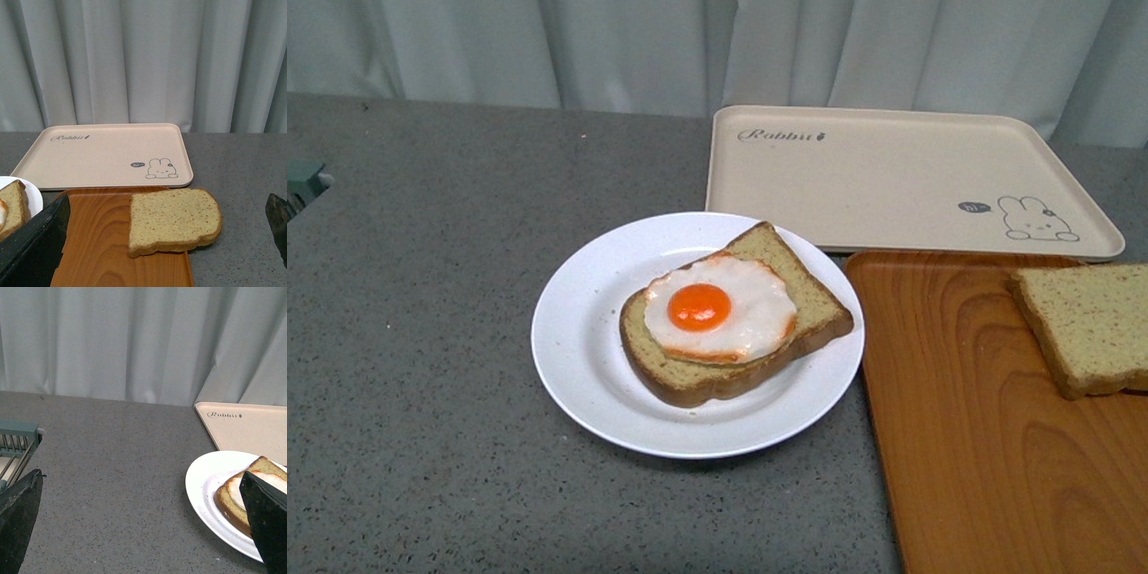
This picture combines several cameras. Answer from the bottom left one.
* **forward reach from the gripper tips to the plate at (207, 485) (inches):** 9.3
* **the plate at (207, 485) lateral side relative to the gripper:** right
